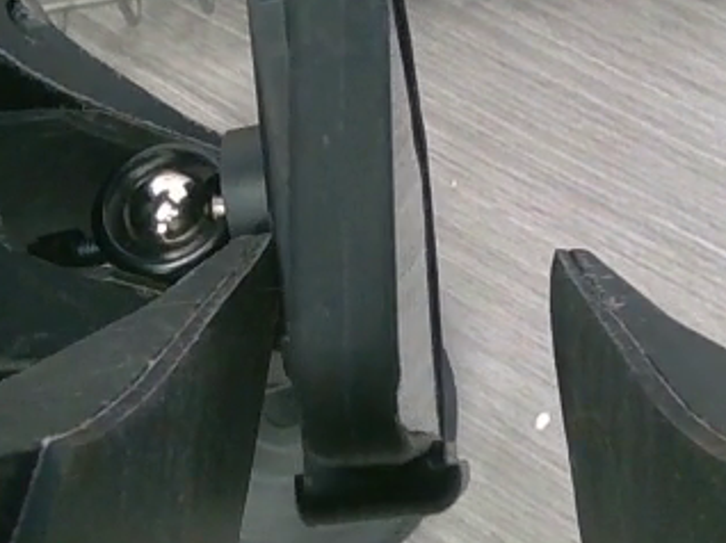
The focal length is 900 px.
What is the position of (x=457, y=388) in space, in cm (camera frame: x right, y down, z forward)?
(3.4, 4.1, 32.3)

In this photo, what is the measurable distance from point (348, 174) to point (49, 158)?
0.089 meters

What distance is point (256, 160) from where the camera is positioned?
0.154 metres

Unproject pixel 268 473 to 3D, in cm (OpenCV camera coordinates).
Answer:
(-3.0, 6.3, 29.6)

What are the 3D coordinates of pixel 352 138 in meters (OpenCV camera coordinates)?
(-0.001, -0.015, 0.100)

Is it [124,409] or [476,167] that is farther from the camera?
[476,167]

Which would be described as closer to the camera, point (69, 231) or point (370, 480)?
point (370, 480)

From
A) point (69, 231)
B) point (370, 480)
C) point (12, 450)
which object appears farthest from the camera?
point (69, 231)

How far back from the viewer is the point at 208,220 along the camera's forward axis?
161 millimetres

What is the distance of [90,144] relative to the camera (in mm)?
165

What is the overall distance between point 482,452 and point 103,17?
0.238 m

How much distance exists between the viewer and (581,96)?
0.355 m

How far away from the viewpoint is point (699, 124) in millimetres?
349

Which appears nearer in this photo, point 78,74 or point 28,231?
point 78,74

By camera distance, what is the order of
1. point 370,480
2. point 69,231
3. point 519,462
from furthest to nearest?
1. point 519,462
2. point 69,231
3. point 370,480

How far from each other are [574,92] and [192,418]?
28.8cm

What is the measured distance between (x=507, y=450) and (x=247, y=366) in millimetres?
200

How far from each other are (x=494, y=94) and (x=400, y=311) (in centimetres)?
27.1

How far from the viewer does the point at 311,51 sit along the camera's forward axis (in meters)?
0.103

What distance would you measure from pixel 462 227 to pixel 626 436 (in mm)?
250

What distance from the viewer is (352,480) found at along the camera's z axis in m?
0.128

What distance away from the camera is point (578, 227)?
33.9cm

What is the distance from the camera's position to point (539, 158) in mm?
348
